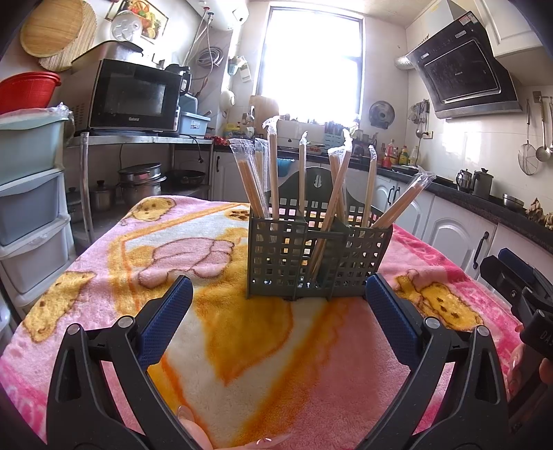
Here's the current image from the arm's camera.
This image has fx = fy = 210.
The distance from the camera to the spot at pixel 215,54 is 55.9 inches.
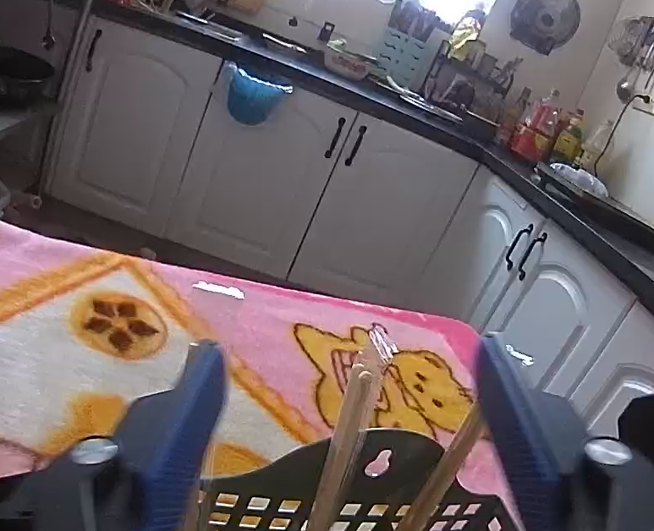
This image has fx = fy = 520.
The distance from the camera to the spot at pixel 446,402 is 21.4 inches.
